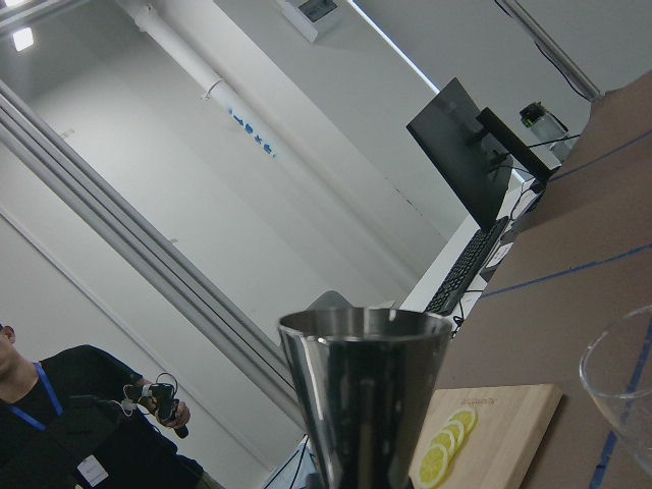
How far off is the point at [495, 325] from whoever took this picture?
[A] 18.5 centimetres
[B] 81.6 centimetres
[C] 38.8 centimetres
[B] 81.6 centimetres
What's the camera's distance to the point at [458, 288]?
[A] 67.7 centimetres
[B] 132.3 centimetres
[B] 132.3 centimetres
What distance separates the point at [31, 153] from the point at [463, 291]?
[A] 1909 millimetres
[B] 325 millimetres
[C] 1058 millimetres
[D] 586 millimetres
[C] 1058 millimetres
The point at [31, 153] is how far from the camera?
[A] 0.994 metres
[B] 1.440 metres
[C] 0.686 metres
[C] 0.686 metres
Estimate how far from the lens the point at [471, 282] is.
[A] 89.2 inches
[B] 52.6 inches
[B] 52.6 inches
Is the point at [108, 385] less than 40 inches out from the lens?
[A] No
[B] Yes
[A] No
